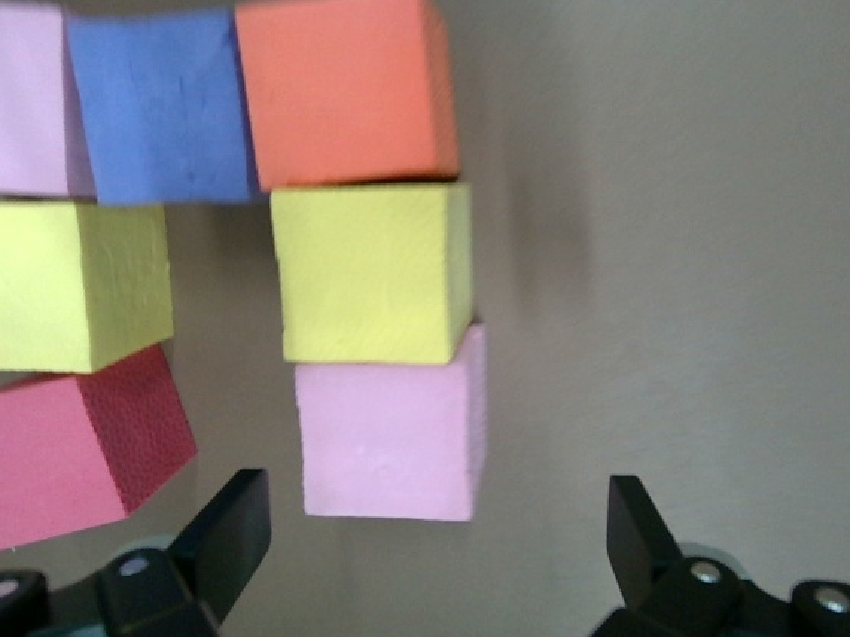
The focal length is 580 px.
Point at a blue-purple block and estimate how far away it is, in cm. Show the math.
Location: (160, 79)
Edges: (149, 16), (175, 200)
Span in the image = √((175 − 149)² + (200 − 16)²) = 186 px
Real span ≈ 6.1 cm
Depth = focal length × real span ÷ span in the image = 580 × 6.1 ÷ 186 = 19.0 cm
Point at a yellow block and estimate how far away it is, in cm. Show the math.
Location: (374, 258)
Edges: (370, 185), (374, 363)
Span in the image = √((374 − 370)² + (363 − 185)²) = 178 px
Real span ≈ 6.0 cm
Depth = focal length × real span ÷ span in the image = 580 × 6.0 ÷ 178 = 19.6 cm
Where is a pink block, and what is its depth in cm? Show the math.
Location: (90, 444)
Edges: (63, 375), (102, 522)
Span in the image = √((102 − 63)² + (522 − 375)²) = 152 px
Real span ≈ 6.1 cm
Depth = focal length × real span ÷ span in the image = 580 × 6.1 ÷ 152 = 23.3 cm
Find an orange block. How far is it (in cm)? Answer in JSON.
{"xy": [347, 79], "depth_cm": 18.5}
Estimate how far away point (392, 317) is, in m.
0.195
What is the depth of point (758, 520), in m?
0.256
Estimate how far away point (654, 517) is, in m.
0.126
